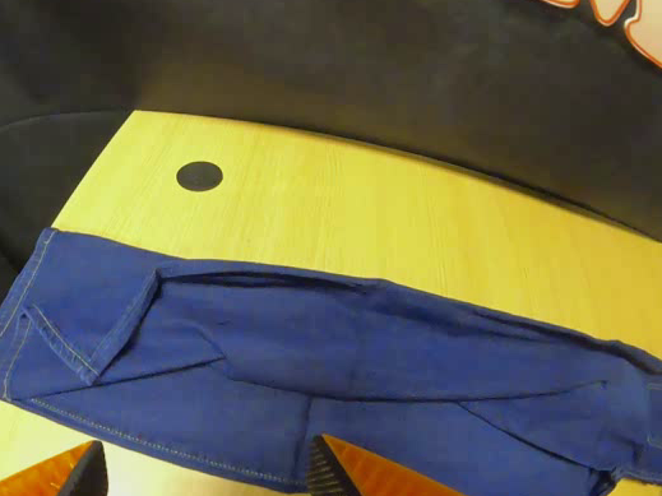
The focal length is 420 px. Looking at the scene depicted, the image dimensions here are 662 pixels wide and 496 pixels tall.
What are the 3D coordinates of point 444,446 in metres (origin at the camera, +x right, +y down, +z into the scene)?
(0.094, 0.156, 0.260)

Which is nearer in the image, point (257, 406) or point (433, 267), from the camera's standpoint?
point (257, 406)

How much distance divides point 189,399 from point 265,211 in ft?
0.62

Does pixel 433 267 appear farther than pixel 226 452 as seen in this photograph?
Yes

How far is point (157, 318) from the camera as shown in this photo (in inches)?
10.11

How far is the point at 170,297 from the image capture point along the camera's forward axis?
10.54 inches

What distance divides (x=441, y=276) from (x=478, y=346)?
7.7cm

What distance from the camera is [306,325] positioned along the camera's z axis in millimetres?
284

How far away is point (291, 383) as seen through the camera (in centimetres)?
25.7

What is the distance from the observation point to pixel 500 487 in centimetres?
24.9

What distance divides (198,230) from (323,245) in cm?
10.3

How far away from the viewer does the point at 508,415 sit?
0.939ft

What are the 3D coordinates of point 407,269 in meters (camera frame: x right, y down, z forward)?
(0.067, 0.020, 0.347)

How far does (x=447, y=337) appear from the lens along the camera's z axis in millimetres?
311

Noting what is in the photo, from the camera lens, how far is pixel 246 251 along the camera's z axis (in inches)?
12.37

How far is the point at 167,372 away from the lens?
0.786 feet

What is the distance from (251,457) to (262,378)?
60 mm

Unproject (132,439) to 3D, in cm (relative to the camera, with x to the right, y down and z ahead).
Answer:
(-11.5, 13.4, 20.1)

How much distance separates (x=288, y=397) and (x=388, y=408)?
2.88 inches

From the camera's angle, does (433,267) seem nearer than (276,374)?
No

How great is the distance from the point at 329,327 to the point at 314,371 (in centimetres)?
3.9
